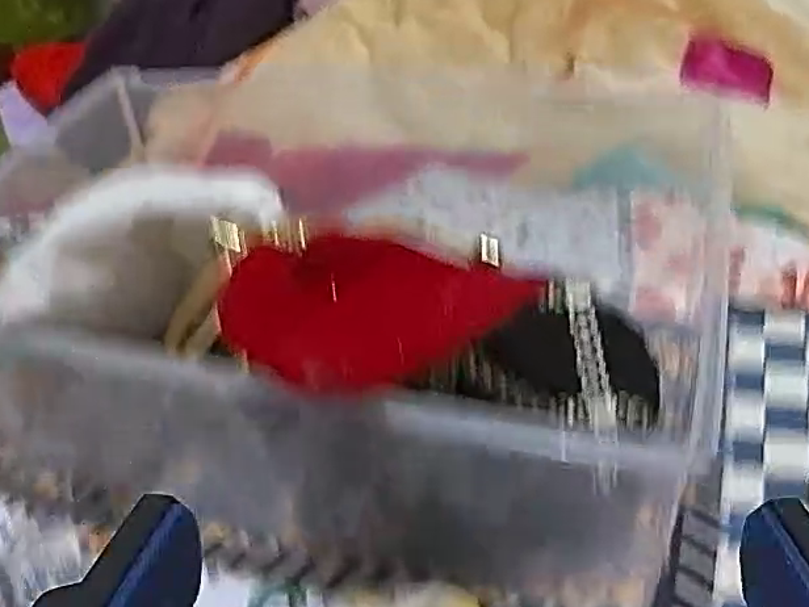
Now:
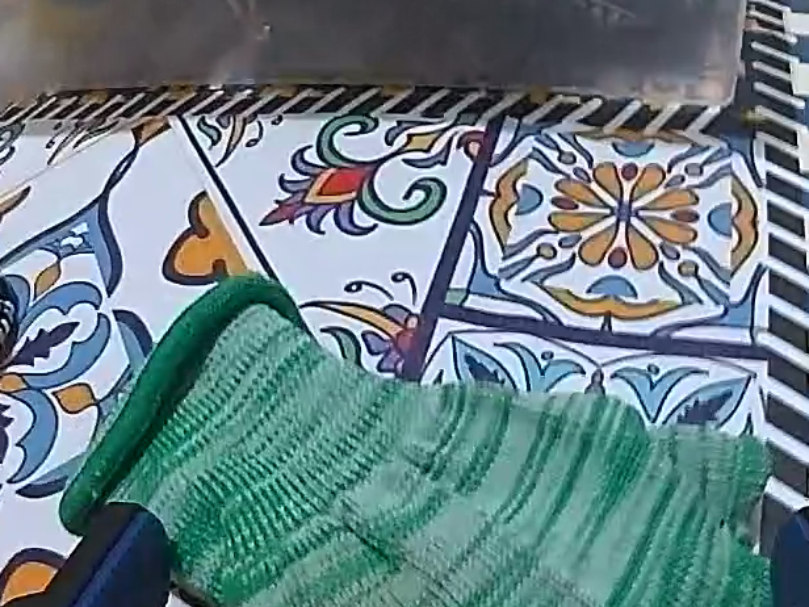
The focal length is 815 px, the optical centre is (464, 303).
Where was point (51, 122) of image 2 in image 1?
[5, 499]
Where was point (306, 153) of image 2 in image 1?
out of view
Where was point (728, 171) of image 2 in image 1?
out of view
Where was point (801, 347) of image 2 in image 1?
out of view
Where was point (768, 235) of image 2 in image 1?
out of view
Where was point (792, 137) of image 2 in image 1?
out of view
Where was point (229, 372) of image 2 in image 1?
out of view
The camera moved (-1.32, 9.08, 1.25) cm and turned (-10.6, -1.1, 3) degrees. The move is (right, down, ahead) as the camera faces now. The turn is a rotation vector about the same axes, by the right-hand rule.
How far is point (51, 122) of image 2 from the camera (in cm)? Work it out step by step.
Match in image 1: (5, 499)
Lens distortion: too large to triangulate
Depth: about 24.2 cm
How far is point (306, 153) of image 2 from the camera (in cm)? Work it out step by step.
Match in image 1: out of view, so can't triangulate
Depth: about 20.6 cm
